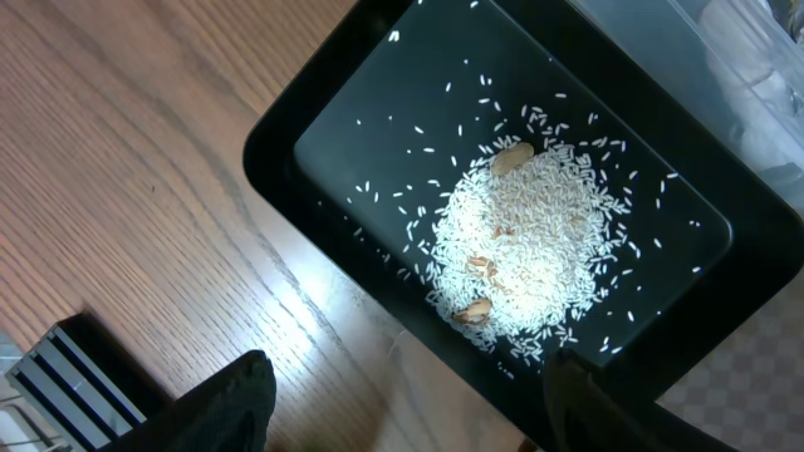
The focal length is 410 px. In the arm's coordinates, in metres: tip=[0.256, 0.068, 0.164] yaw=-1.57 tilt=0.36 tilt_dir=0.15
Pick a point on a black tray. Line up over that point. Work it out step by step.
Black tray: pixel (372, 80)
Where the gripper would land: (418, 253)
Offset right in the picture ≈ -0.030 m
Offset up in the picture ≈ 0.109 m
Picture right, in the arm's axes = (cos(yaw), sin(yaw)) = (cos(-1.57), sin(-1.57)) = (0.001, -1.000)
Picture up, in the arm's axes = (-sin(yaw), cos(yaw)) = (1.000, 0.001)
Move = offset right × picture right + offset up × picture up = -0.030 × (0.001, -1.000) + 0.109 × (1.000, 0.001) = (0.109, 0.030) m
Target = tip + move = (0.256, 0.068) + (0.109, 0.030) = (0.365, 0.098) m
Length of the move = √(0.109² + 0.030²) = 0.113 m
Already lined up (within 0.02 m)? 0.113 ≥ 0.02, so no
